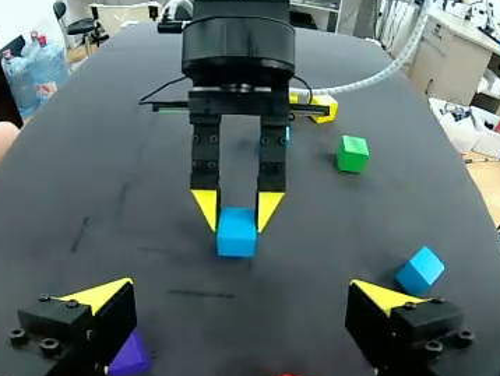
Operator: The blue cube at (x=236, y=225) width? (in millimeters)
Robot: Approximately 31 millimetres.
